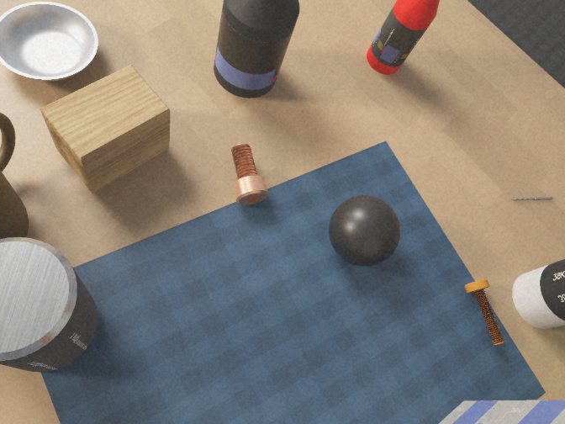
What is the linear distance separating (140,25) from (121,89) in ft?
0.491

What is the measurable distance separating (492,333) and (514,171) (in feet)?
0.687

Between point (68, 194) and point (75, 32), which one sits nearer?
point (68, 194)

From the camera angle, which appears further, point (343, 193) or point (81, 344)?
point (343, 193)

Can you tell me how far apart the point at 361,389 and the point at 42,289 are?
0.275 metres

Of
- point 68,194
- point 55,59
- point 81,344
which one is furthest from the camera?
point 55,59

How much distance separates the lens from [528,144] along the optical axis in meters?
0.572

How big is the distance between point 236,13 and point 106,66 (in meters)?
0.157

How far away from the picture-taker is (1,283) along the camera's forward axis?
0.905 ft

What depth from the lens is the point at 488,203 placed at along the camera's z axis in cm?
52.3

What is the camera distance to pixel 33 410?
349mm

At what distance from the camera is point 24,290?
277 millimetres

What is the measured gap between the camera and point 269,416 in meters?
0.385

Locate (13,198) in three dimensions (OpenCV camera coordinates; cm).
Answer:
(-20.7, -1.0, 35.9)

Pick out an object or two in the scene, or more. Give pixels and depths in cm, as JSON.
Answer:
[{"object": "bolt", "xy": [485, 308], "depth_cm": 45.4}, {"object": "block", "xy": [109, 127], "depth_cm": 37.6}, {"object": "ball", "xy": [364, 230], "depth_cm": 40.0}]

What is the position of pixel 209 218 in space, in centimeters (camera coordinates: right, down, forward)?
(-6.8, 0.6, 43.8)

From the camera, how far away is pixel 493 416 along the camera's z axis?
1.188ft

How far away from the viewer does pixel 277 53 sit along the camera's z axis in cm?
44.5
